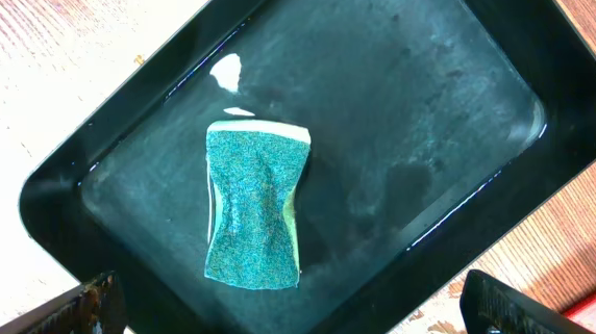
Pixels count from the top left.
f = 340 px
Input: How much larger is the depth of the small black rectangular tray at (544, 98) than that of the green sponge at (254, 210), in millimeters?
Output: roughly 36 millimetres
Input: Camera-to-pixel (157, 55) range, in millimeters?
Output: roughly 159 millimetres
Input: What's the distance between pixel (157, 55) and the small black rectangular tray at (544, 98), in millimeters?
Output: roughly 222 millimetres
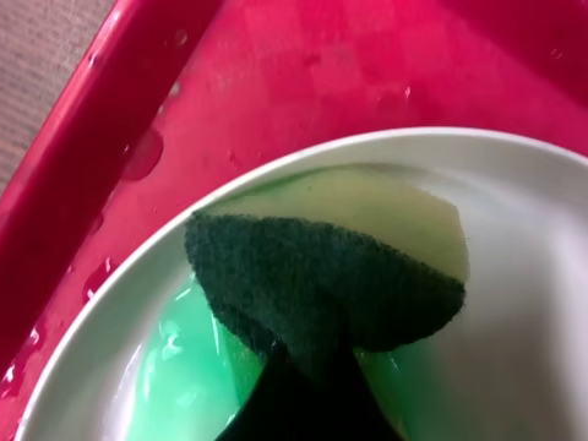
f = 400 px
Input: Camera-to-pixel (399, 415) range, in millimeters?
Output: roughly 103 millimetres
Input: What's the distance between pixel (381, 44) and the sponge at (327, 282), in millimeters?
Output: roughly 64 millimetres
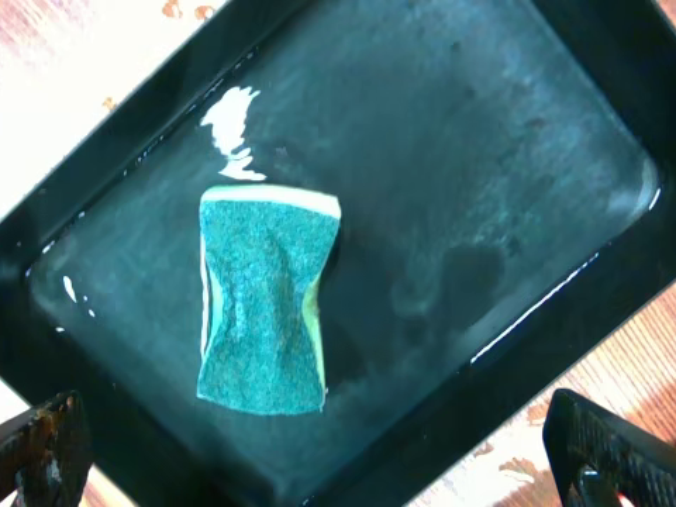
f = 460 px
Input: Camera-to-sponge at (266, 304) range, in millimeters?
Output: roughly 175 millimetres
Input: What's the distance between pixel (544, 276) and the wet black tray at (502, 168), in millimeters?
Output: roughly 55 millimetres
